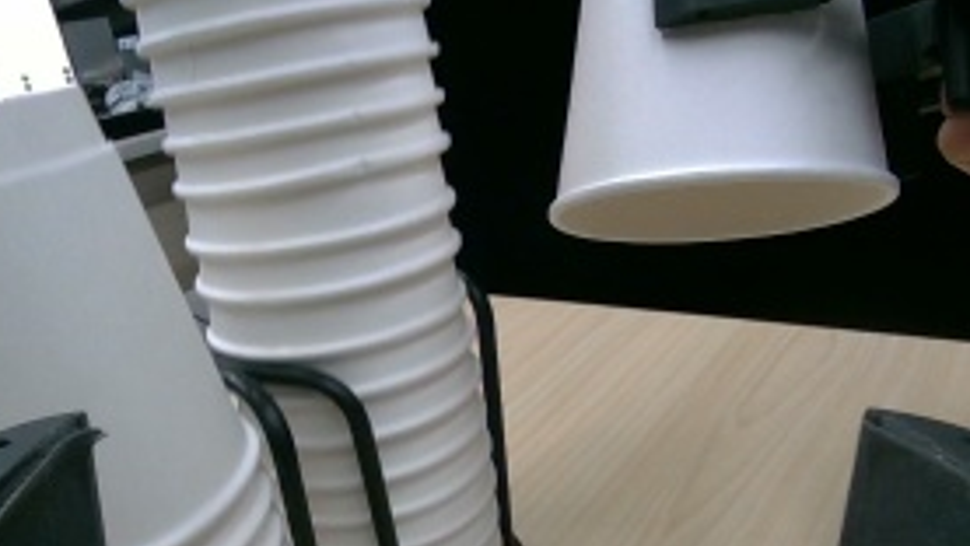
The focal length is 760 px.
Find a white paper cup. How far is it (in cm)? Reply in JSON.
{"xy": [723, 131], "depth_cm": 17.1}
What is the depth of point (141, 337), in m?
0.161
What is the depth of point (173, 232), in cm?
180.5
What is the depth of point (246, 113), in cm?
19.8
